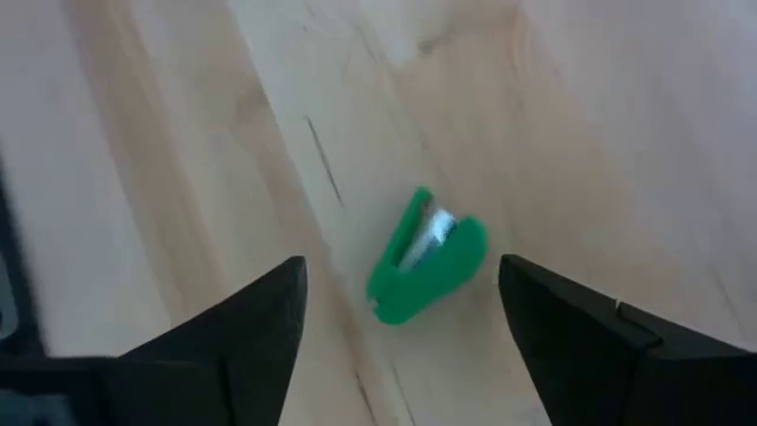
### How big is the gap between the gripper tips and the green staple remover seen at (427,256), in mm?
8 millimetres

